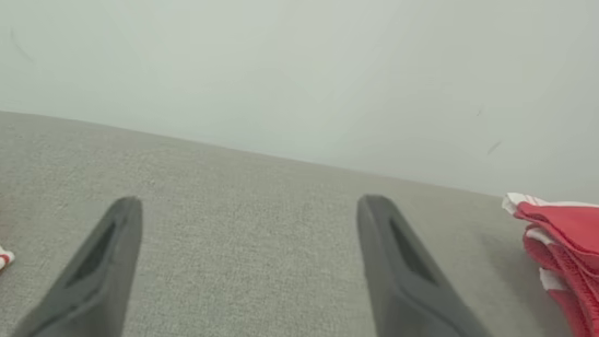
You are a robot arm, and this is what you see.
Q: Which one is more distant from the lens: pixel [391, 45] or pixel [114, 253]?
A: pixel [391, 45]
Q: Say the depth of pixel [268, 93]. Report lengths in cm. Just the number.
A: 63.7
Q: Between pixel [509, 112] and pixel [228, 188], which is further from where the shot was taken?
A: pixel [509, 112]
